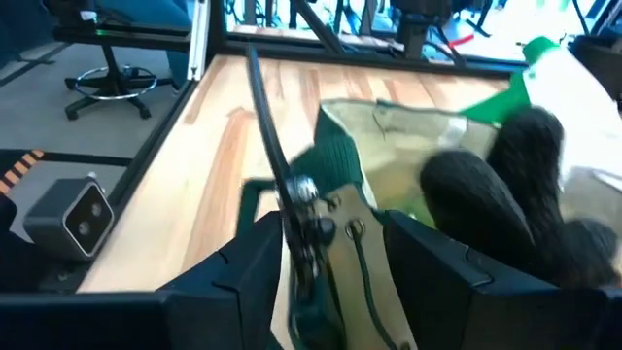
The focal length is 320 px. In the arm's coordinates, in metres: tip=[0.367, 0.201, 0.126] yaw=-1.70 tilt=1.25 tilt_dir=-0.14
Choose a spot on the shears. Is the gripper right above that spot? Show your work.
Shears: at (307, 233)
Spot straight below the gripper: (339, 226)
Gap right in the picture ~ -0.011 m
Gap up in the picture ~ -0.006 m
Picture right, in the arm's axes = (cos(yaw), sin(yaw)) = (cos(-1.70), sin(-1.70)) = (-0.129, -0.992)
Picture up, in the arm's axes = (-sin(yaw), cos(yaw)) = (0.992, -0.129)
Move = gap right * picture right + gap up * picture up = -0.011 * (-0.129, -0.992) + (-0.006) * (0.992, -0.129) = (-0.005, 0.012) m
Target = tip + move = (0.367, 0.201) + (-0.005, 0.012) = (0.362, 0.213) m
Distance to move = sqrt((-0.005)**2 + 0.012**2) = 0.013 m
Lined up (within 0.02 m)? 0.013 < 0.02, so yes
